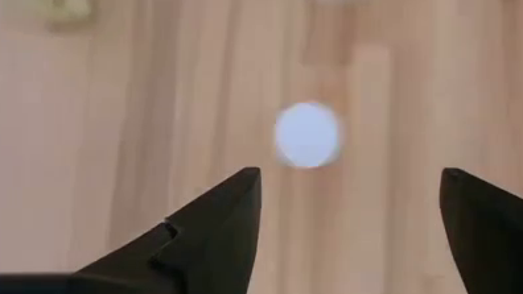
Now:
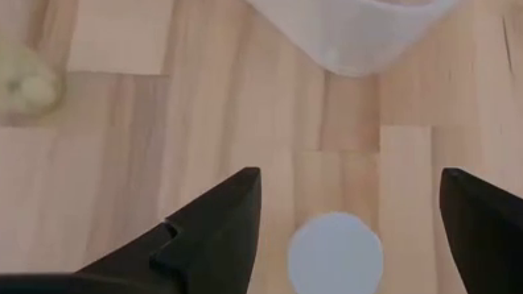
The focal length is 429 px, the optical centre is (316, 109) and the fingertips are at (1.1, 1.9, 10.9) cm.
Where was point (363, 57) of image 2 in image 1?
out of view
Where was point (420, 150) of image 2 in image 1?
[384, 67]
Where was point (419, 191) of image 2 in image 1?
[380, 102]
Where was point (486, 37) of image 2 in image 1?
out of view
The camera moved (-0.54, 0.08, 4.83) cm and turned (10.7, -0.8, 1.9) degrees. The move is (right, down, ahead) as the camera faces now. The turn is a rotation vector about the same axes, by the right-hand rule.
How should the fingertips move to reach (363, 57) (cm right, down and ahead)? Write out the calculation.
Match in image 1: out of view, so can't triangulate
Estimated depth ≈ 19.7 cm
Right of the camera = (x − centre x) × depth / focal length = (363 − 316) × 19.7 / 429 = 2.2 cm
Down from the camera = (y − centre y) × depth / focal length = (57 − 109) × 19.7 / 429 = -2.4 cm
Offset = (right, down, depth) − fingertips = (2.2, -2.4, 19.7) − (1.1, 1.9, 10.9) = (1.1, -4.3, 8.8) cm
Between the fingers? no
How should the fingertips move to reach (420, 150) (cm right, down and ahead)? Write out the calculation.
Match in image 1: (384, 67)
Lens distortion: small
With the camera's turn undone = (384, 67) rotated by (-10.7, 0.8, -1.9) degrees = (390, 145)
Disparity in x = 390 − 420 = -30 px
Pixels from centre = 390 − 316 = 74 px
Depth = (focal length × move right − pixels from centre × move ahead) / disparity = (429 × (-0.54) − 74 × 4.83) / (-30) = (-231.66 − 357.42) / (-30) = -589.08 / (-30) = 19.6 cm
Right of the camera = (x − centre x) × depth / focal length = (420 − 316) × 19.6 / 429 = 4.8 cm
Down from the camera = (y − centre y) × depth / focal length = (150 − 109) × 19.6 / 429 = 1.9 cm
Offset = (right, down, depth) − fingertips = (4.8, 1.9, 19.6) − (1.1, 1.9, 10.9) = (3.7, 0.0, 8.7) cm
Between the fingers? no
